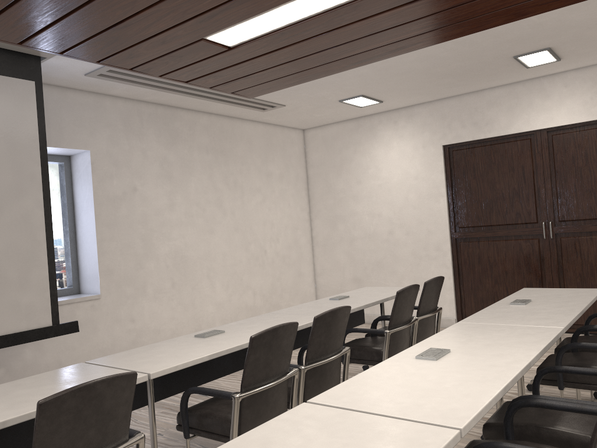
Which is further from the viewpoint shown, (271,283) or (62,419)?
(271,283)

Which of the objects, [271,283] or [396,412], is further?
[271,283]

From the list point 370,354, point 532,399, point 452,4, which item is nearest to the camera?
point 532,399

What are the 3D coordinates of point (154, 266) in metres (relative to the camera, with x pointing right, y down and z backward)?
(-1.56, 0.46, -5.60)

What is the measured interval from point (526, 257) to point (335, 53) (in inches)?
161

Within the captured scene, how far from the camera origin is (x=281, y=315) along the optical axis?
3.83 metres

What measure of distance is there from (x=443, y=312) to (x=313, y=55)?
451 centimetres

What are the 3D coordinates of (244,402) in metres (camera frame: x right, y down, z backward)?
(-0.26, 0.87, -2.52)

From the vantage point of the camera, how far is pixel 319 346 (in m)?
2.95

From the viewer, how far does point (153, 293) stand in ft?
18.3

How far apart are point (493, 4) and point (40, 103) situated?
3376 mm

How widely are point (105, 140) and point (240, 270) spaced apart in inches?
92.7

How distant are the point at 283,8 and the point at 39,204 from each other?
2.64 metres

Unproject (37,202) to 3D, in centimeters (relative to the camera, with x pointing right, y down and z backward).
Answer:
(-203, -17, -403)

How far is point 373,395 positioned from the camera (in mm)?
1880

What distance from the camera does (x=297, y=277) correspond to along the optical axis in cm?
757

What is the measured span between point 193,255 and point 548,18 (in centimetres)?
425

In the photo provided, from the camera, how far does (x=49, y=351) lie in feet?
15.2

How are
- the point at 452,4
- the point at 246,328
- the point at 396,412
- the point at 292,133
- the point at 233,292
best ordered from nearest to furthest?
1. the point at 396,412
2. the point at 452,4
3. the point at 246,328
4. the point at 233,292
5. the point at 292,133

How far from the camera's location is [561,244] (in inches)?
231

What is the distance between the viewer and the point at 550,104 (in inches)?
230

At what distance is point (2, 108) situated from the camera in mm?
3862
